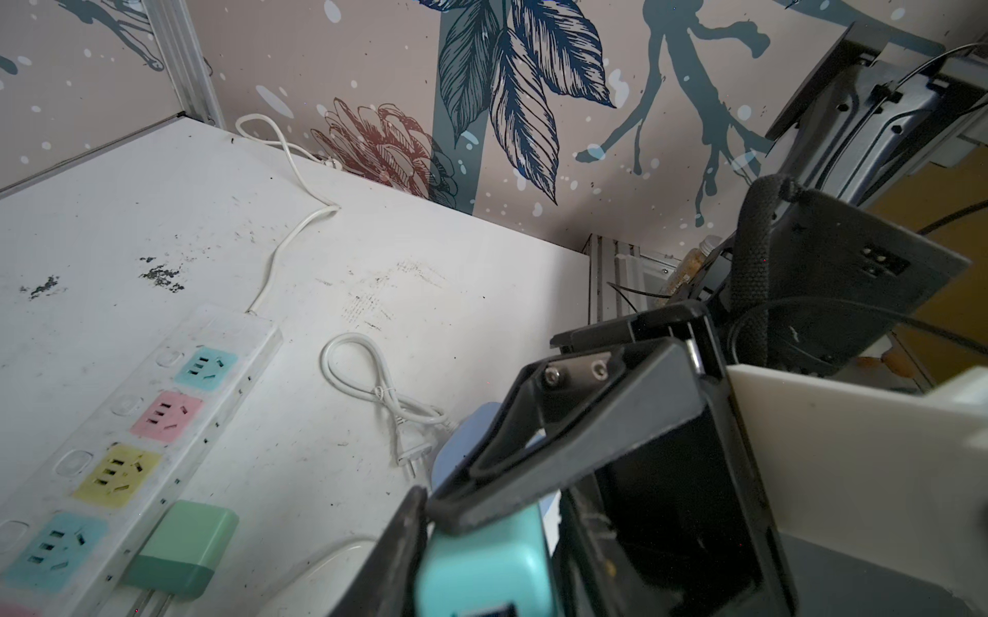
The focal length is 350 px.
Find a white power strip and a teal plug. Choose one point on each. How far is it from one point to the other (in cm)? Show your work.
White power strip: pixel (121, 497), depth ≈ 23.2 cm
Teal plug: pixel (481, 570), depth ≈ 6.4 cm
Offset in the image plane ≈ 25.8 cm
Depth offset = 23.2 − 6.4 = 16.8 cm
Distance = √(offset in the image plane² + depth offset²) = √(25.8² + 16.8²) = 30.8 cm
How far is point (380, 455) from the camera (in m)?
0.313
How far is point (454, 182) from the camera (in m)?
0.611
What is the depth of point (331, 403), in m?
0.333
